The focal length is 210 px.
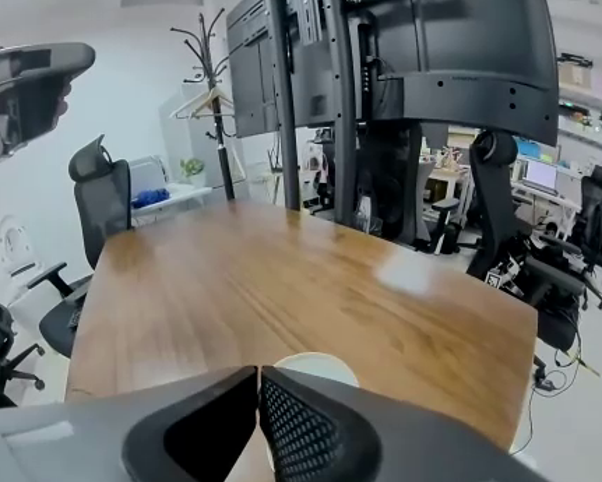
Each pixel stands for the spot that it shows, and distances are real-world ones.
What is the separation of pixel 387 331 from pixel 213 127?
1.60 meters

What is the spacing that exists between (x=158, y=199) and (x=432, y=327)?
1.14 meters

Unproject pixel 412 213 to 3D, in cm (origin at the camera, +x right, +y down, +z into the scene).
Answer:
(49.3, -12.9, 90.3)

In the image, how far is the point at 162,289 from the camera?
0.934 ft

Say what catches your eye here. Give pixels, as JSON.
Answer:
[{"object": "coat rack", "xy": [210, 70]}]

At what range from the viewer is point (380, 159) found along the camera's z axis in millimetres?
950

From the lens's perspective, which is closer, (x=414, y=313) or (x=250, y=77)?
(x=414, y=313)

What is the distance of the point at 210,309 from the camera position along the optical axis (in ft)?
0.81

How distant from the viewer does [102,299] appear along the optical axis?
0.25 m

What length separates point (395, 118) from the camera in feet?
1.48

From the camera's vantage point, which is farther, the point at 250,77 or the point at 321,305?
the point at 250,77

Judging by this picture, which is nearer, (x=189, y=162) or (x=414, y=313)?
(x=414, y=313)

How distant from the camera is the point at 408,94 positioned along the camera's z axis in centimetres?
41.0

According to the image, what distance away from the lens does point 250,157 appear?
76.58 inches

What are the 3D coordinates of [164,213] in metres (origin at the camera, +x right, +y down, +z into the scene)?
(-0.724, -0.168, 0.979)

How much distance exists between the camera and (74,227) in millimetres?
1245

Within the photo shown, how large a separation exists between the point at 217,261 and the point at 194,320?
153mm

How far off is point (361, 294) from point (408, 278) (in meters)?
0.09
